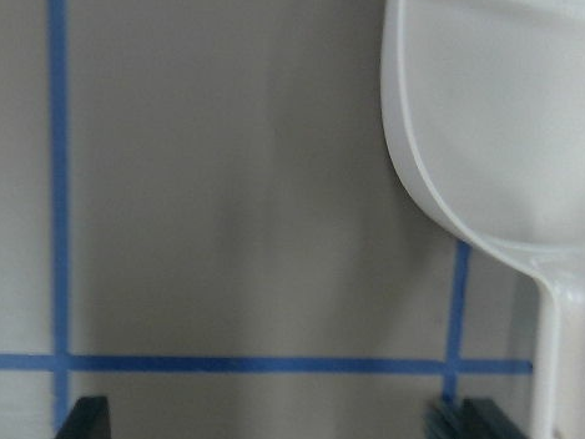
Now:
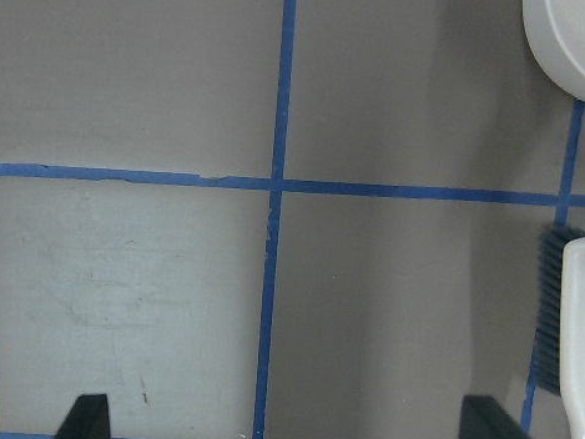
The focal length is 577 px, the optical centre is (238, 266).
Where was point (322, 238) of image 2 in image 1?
[130, 434]
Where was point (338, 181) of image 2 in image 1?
[149, 354]
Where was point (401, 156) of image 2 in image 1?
[234, 317]
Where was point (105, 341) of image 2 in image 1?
out of view
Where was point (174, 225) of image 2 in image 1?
out of view
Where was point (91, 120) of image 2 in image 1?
out of view
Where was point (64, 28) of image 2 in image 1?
out of view
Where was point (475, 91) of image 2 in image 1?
[330, 229]
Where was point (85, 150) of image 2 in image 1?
out of view
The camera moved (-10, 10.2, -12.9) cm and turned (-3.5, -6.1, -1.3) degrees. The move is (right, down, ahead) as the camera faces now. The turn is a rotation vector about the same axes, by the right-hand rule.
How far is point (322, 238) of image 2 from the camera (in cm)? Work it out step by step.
In image 1: (130, 434)
Lens distortion: small
Without the rotation = (130, 434) rotated by (3.5, 6.1, 1.3) degrees = (190, 393)
Shift in y = 393 - 238 = 155 px
Pixels from centre = 393 - 266 = 127 px
Depth = (focal length * move down - pixels from centre * move ahead) / shift = (577 * 10.2 - 127 * (-12.9)) / 155 = (5885.4 - (-1638.3)) / 155 = 7523.7 / 155 = 48.5 cm
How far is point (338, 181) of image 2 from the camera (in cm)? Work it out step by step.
In image 1: (149, 354)
Lens distortion: small
Without the rotation = (149, 354) rotated by (3.5, 6.1, 1.3) degrees = (210, 316)
Shift in y = 316 - 181 = 135 px
Pixels from centre = 316 - 266 = 50 px
Depth = (focal length * move down - pixels from centre * move ahead) / shift = (577 * 10.2 - 50 * (-12.9)) / 135 = (5885.4 - (-645)) / 135 = 6530.4 / 135 = 48.4 cm
